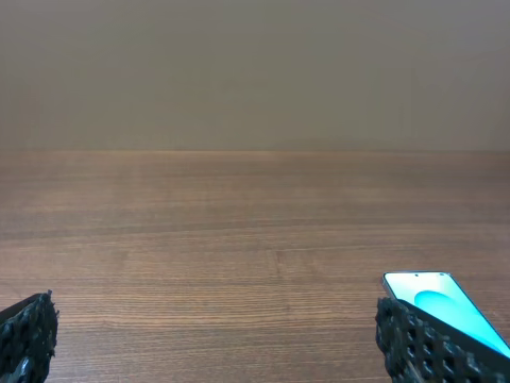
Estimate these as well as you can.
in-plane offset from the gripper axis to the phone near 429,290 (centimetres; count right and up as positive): (19.7, -15.6)
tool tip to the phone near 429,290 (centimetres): 31.0
